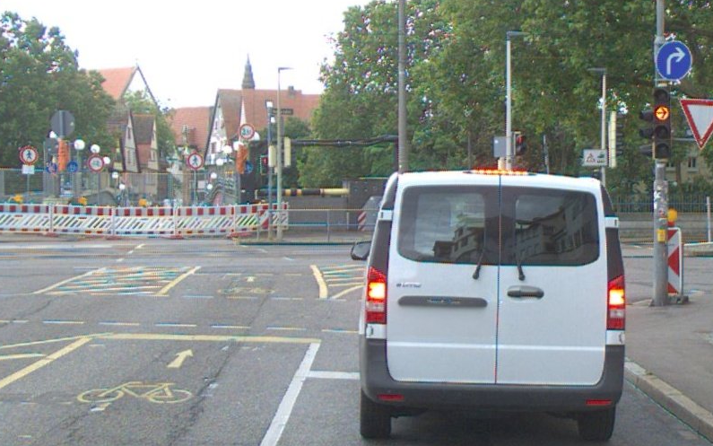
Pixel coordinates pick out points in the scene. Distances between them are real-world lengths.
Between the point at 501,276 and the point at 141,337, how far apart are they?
28.6 ft

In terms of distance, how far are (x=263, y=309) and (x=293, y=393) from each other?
8.91 meters

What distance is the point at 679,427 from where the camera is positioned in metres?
11.2

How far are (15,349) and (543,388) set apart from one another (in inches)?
326

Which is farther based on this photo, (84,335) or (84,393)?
(84,335)

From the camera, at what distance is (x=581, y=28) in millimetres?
46130

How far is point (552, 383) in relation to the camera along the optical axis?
379 inches

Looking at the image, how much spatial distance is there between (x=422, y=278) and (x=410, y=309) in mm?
216

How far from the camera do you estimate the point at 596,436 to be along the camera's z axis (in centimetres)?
1032

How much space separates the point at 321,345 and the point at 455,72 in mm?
36464

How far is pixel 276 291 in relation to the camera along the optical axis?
25466mm

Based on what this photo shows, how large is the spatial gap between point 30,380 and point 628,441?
240 inches

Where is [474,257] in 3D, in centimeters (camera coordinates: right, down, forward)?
(79, 22, 964)

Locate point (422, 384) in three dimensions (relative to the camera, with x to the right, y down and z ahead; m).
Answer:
(0.44, 1.03, 9.63)

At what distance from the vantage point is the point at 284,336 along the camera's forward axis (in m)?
17.9

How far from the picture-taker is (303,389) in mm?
13361

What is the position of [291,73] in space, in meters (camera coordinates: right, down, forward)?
(-1.99, -4.44, 45.81)

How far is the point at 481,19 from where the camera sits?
5063 centimetres

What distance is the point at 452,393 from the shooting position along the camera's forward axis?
9.54 metres
